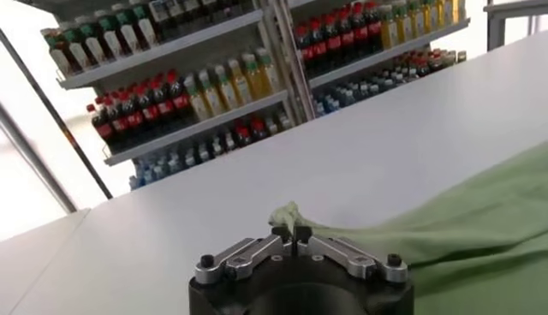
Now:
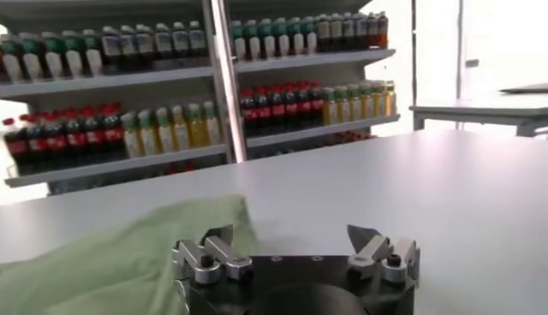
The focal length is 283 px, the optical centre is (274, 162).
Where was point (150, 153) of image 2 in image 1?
[217, 113]
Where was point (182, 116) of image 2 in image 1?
[240, 70]
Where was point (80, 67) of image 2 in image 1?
[136, 40]
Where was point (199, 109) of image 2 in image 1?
[255, 59]
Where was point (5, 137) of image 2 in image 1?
[93, 122]
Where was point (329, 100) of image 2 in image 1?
[387, 20]
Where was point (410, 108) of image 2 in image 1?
[484, 9]
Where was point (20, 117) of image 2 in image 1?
[96, 101]
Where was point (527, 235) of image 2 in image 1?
out of view
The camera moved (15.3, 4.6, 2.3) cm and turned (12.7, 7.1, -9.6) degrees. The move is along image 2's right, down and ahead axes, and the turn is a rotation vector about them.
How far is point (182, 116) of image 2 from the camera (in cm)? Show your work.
Same point in image 1: (240, 70)
Lens distortion: small
Without the rotation = (240, 70) rotated by (-12.7, -7.1, 9.6) degrees = (217, 127)
Parallax in x = 217 - 182 = 35 px
Pixels from centre = 217 - 274 = -57 px
Depth = (focal length * move right - pixels from centre * move ahead) / parallax = (283 * 15.3 - (-57) * 2.3) / 35 = (4329.9 - (-131.1)) / 35 = 4461 / 35 = 127.5 cm
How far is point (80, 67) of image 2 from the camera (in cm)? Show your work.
Same point in image 1: (136, 40)
Lens distortion: small
Without the rotation = (136, 40) rotated by (-12.7, -7.1, 9.6) degrees = (120, 80)
Parallax in x = 120 - 80 = 40 px
Pixels from centre = 120 - 274 = -154 px
Depth = (focal length * move right - pixels from centre * move ahead) / parallax = (283 * 15.3 - (-154) * 2.3) / 40 = (4329.9 - (-354.2)) / 40 = 4684.1 / 40 = 117.1 cm
